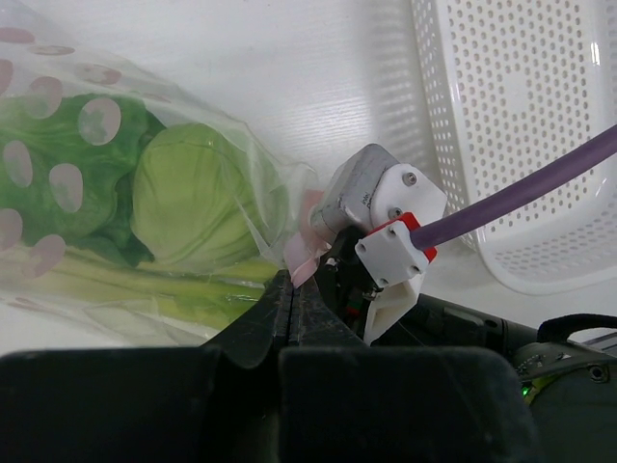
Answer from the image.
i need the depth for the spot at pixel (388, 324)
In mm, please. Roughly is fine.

Somewhere near 170 mm.

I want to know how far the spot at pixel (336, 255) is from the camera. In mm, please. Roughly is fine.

Estimated at 153 mm.

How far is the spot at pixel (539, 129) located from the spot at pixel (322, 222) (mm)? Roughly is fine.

346 mm or so.

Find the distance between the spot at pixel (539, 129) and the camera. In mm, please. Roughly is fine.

387 mm.

